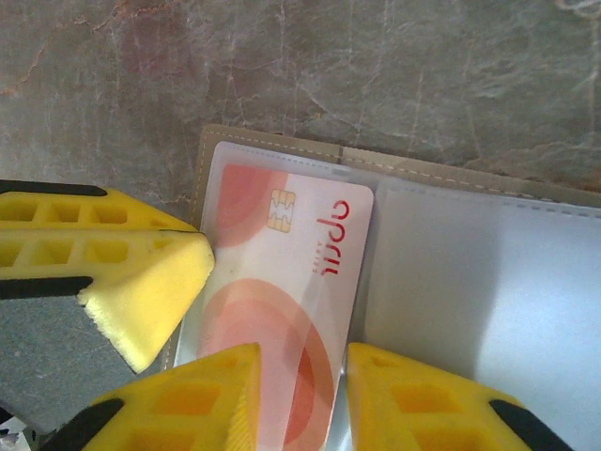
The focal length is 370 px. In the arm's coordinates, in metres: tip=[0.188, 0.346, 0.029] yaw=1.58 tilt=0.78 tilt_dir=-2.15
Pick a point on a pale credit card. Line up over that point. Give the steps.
Pale credit card: pixel (288, 232)
Going straight down, the gripper lands at: (319, 353)
Offset right in the picture ≈ -0.012 m
Offset up in the picture ≈ 0.032 m
Picture right, in the arm's axes = (cos(yaw), sin(yaw)) = (cos(1.58), sin(1.58)) = (-0.009, 1.000)
Picture up, in the arm's axes = (-sin(yaw), cos(yaw)) = (-1.000, -0.009)
Move = offset right · picture right + offset up · picture up = -0.012 · (-0.009, 1.000) + 0.032 · (-1.000, -0.009) = (-0.032, -0.012) m
Goal = tip + move = (0.188, 0.346) + (-0.032, -0.012) = (0.156, 0.334) m
Length of the move = √((-0.032)² + (-0.012)²) = 0.034 m
Lined up before the move (within 0.02 m)? 0.034 ≥ 0.02, so no
